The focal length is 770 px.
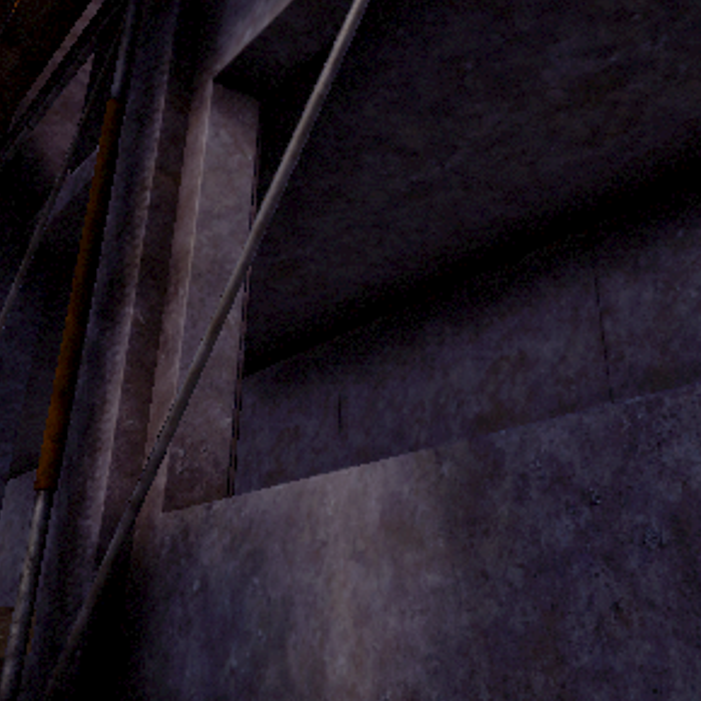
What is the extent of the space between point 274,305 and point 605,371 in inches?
156

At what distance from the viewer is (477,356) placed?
7910 mm

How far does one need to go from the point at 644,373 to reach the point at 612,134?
6.66ft

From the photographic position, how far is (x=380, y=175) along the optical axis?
239 inches

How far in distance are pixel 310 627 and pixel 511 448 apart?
3.08ft

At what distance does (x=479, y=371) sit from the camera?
7851mm

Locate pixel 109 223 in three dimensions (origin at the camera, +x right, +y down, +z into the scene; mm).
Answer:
(-1317, -743, 4510)

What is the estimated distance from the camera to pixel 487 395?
7.71 metres

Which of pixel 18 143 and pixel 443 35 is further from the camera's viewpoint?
pixel 18 143

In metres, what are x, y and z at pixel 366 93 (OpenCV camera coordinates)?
(0.11, -1.73, 4.99)

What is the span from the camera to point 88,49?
520 centimetres

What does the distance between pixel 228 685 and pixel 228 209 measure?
2178 millimetres

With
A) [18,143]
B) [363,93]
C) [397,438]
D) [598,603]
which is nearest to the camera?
[598,603]

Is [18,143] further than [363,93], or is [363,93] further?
[18,143]

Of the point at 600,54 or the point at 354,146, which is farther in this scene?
the point at 354,146

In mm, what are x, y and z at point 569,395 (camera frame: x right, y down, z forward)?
(1965, 375, 6848)

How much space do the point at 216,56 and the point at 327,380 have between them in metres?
6.29

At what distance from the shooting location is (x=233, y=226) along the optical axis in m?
4.04

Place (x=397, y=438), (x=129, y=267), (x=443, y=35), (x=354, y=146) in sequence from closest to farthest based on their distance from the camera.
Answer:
(x=129, y=267) < (x=443, y=35) < (x=354, y=146) < (x=397, y=438)

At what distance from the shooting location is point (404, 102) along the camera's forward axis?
200 inches

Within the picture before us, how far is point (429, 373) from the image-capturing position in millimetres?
8503

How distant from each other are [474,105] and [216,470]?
9.66 feet

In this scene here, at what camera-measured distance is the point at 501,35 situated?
4.35 meters
